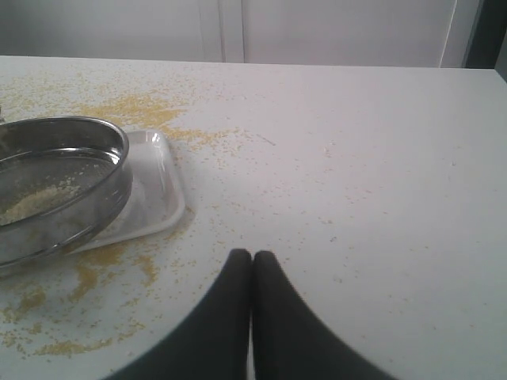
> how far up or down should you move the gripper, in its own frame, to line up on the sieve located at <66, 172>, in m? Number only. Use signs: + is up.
-0.079
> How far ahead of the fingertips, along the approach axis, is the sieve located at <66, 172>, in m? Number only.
0.312
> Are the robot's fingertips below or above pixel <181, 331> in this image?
above
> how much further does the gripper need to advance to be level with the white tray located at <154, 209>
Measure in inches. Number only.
10.0
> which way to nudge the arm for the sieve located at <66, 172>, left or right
left
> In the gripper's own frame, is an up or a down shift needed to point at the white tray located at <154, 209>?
down
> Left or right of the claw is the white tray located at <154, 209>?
left
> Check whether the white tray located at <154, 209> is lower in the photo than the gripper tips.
no
